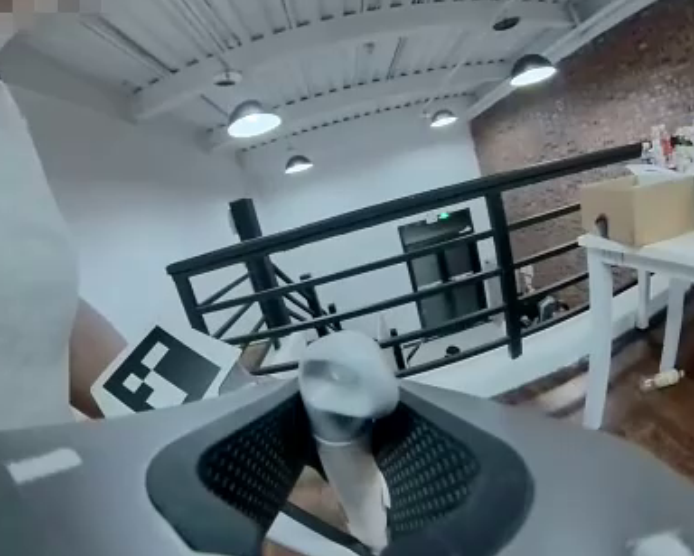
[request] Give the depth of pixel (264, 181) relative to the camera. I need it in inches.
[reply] Its depth is about 237.1 inches.
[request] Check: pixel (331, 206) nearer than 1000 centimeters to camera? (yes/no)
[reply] yes
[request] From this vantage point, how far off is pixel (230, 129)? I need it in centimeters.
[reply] That's 217.7 centimeters.
